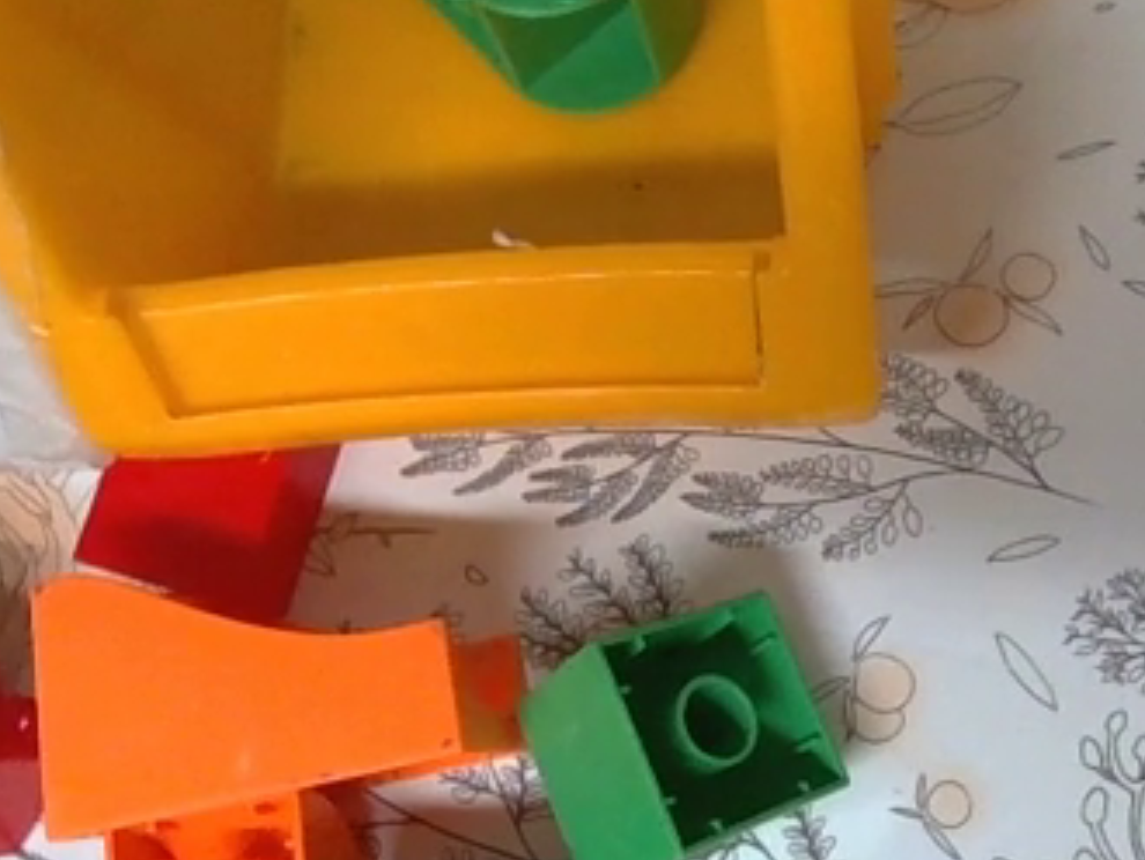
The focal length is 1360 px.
If I poke the right side of the orange block near x=182, y=712, as seen in the image, does it move closer to the square green brick near x=674, y=736?
A: no B: yes
A
If the arm adds an item to the right end of the row formed by the orange block near x=182, y=712 and the square green brick near x=674, y=736, which one does it go next to, the orange block near x=182, y=712 or the square green brick near x=674, y=736?
A: the square green brick B: the orange block
A
